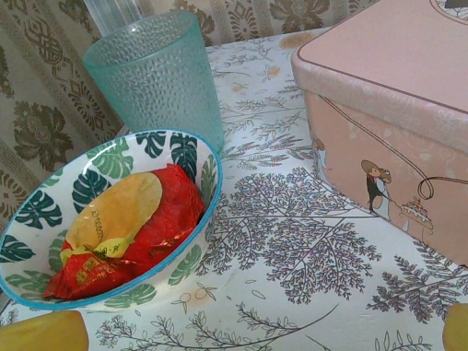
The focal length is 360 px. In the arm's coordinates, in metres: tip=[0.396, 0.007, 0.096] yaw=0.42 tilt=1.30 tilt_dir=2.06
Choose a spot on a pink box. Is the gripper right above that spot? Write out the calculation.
Pink box: at (427, 93)
Going straight down, the gripper lands: below the picture
Offset right in the picture ≈ 0.067 m
Offset up in the picture ≈ 0.081 m
Picture right, in the arm's axes = (cos(yaw), sin(yaw)) = (cos(0.42), sin(0.42)) = (0.913, 0.408)
Picture up, in the arm's axes = (-sin(yaw), cos(yaw)) = (-0.408, 0.913)
Move = offset right · picture right + offset up · picture up = 0.067 · (0.913, 0.408) + 0.081 · (-0.408, 0.913) = (0.028, 0.101) m
Target = tip + move = (0.396, 0.007) + (0.028, 0.101) = (0.424, 0.108) m
Length of the move = √(0.028² + 0.101²) = 0.105 m
Lined up (within 0.02 m)? 0.105 ≥ 0.02, so no
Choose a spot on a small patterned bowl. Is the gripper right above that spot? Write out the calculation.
Small patterned bowl: at (28, 253)
Going straight down, the gripper lands: below the picture
Offset right in the picture ≈ -0.136 m
Offset up in the picture ≈ 0.074 m
Picture right, in the arm's axes = (cos(yaw), sin(yaw)) = (cos(0.42), sin(0.42)) = (0.913, 0.408)
Picture up, in the arm's axes = (-sin(yaw), cos(yaw)) = (-0.408, 0.913)
Move = offset right · picture right + offset up · picture up = -0.136 · (0.913, 0.408) + 0.074 · (-0.408, 0.913) = (-0.154, 0.012) m
Target = tip + move = (0.396, 0.007) + (-0.154, 0.012) = (0.242, 0.019) m
Length of the move = √((-0.154)² + 0.012²) = 0.154 m
Lined up (within 0.02 m)? 0.154 ≥ 0.02, so no
